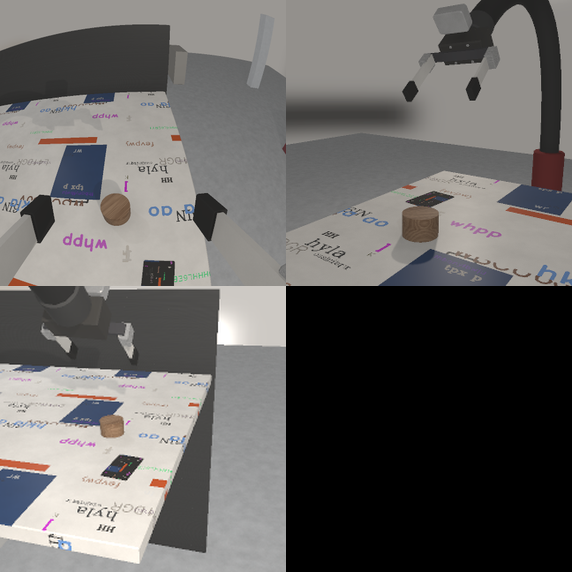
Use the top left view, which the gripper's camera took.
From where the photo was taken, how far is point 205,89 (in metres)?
2.456

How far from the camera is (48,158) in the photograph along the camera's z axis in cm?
41.2

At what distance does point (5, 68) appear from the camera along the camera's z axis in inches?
21.16

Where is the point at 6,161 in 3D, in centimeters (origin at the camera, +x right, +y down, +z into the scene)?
(-39.5, 5.6, 39.3)

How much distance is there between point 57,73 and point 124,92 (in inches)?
11.33

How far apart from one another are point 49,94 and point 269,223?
5.349 feet

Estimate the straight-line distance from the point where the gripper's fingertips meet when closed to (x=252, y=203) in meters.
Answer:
1.396

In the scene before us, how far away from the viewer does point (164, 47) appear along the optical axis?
56.7 centimetres

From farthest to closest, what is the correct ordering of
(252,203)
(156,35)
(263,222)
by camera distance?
1. (252,203)
2. (263,222)
3. (156,35)

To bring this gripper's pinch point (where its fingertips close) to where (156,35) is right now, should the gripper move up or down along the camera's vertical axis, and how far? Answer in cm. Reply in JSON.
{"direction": "up", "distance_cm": 43.1}

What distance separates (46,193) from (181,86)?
2.511 metres

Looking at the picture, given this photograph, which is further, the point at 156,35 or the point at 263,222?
the point at 263,222

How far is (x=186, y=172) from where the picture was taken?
389 millimetres

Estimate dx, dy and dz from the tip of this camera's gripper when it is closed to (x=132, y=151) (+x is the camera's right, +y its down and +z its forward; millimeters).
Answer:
(-15, -28, 318)

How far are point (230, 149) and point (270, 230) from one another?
850 mm

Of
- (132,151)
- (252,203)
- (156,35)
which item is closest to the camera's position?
(132,151)

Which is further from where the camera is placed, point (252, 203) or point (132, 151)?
point (252, 203)

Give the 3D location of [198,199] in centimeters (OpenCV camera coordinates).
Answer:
(4.1, 4.1, 11.7)

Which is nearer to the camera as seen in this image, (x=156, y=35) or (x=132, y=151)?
(x=132, y=151)

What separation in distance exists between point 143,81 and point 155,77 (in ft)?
0.166

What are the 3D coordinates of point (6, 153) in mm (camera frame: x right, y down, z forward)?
(-420, 33, 417)

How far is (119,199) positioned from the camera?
302 mm

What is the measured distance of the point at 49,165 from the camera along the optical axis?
1.289 feet

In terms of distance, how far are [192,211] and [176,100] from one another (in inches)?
78.85

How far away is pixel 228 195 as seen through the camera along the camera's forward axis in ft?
3.892

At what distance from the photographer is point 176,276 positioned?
227mm
